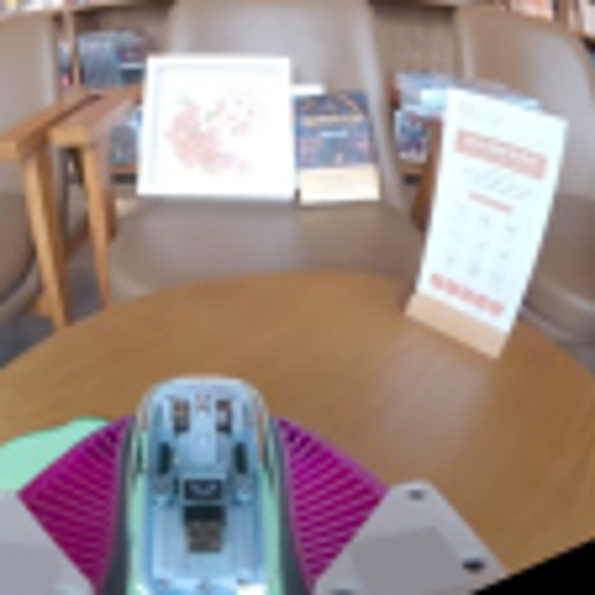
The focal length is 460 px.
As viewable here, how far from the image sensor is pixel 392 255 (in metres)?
0.716

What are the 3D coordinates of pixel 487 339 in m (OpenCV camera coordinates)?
(0.182, 0.043, 0.411)

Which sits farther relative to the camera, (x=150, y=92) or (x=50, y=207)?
(x=150, y=92)

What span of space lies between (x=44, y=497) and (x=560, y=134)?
1.211 feet

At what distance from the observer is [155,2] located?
163.2 cm

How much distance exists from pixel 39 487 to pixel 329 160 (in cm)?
83.0

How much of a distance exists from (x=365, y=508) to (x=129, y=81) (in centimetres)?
190.7

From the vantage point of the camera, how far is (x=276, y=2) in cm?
84.8

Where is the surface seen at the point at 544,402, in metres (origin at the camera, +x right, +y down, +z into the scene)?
(0.226, 0.098, 0.360)

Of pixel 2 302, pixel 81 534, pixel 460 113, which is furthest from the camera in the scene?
pixel 2 302

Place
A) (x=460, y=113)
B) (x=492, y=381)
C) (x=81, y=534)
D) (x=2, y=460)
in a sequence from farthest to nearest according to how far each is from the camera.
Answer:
(x=492, y=381) → (x=460, y=113) → (x=2, y=460) → (x=81, y=534)

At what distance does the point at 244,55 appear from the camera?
86.3 centimetres

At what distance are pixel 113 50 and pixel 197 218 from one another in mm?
1246

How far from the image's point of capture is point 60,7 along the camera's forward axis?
4.655ft

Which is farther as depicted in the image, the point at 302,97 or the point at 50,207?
the point at 302,97

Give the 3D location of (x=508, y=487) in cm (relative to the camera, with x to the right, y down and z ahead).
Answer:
(16.4, 14.4, 29.7)

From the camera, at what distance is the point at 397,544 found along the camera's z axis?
8.7 centimetres

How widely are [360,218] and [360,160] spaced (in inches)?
5.01

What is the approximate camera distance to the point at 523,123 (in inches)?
12.10

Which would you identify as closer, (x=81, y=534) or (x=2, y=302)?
(x=81, y=534)

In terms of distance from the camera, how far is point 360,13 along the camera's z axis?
0.847m

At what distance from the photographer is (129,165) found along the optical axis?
153.6cm

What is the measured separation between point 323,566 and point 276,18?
1003 millimetres
